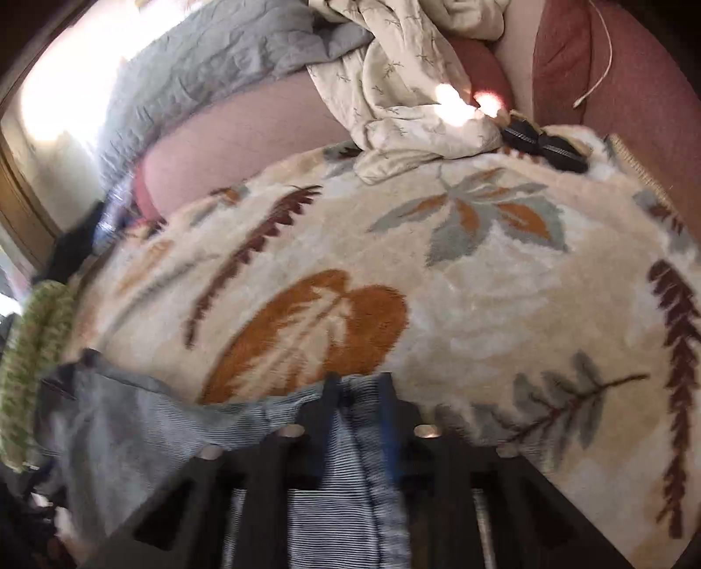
**Question:** Taking the spot at pixel (281,388) as the reference, how far behind it is the spot at pixel (347,187) in depth? Reply in plain English.
**Answer:** Estimated 118 millimeters.

**Question:** Along the viewing direction, how far away is the spot at pixel (459,372)? Reply in plain English.
**Answer:** Approximately 132 millimeters.

**Question:** Tell me how far into the scene the spot at pixel (202,254) sits, measured from the camera. Reply in plain English.
**Answer:** It's roughly 290 millimeters from the lens.

**Question:** Distance of the spot at pixel (412,222) from the lens? Reply in plain English.
**Answer:** About 210 millimeters from the camera.

**Question:** Give me the range from the camera to the spot at pixel (416,326). Reply in plain English.
**Answer:** Depth: 156 millimeters.

**Question:** Camera-to-spot at pixel (150,353) range? Reply in plain English.
**Answer:** Roughly 219 millimeters.

**Question:** How much distance lies between the spot at pixel (347,187) and the spot at pixel (416,326), point to point? Reply in plain English.
**Answer:** Looks like 194 millimeters.

**Question:** I want to know how far the spot at pixel (202,254) is from the spot at pixel (412,222). Reply in plain English.
**Answer:** Roughly 250 millimeters.

